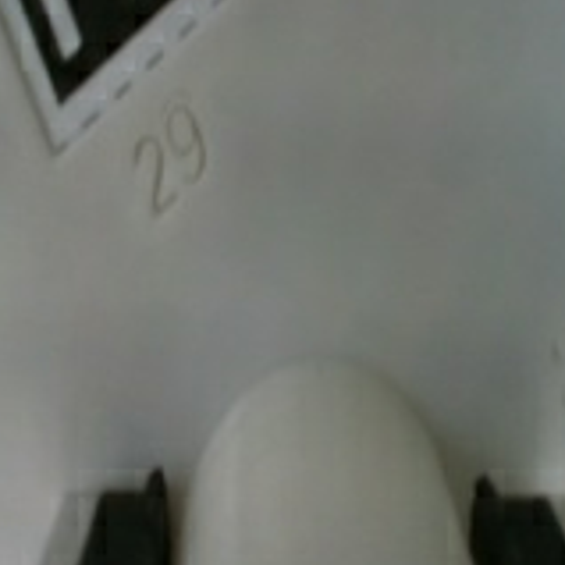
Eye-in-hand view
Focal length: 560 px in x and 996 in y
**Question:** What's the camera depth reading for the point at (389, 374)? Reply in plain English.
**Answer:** About 7.6 centimeters.

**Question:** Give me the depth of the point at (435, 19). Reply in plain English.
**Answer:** I'd say 7.2 centimeters.

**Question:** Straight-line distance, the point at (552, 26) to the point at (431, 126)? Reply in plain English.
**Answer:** roughly 1.8 centimeters

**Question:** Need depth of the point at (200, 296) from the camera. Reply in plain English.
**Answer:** Somewhere near 7.4 centimeters.

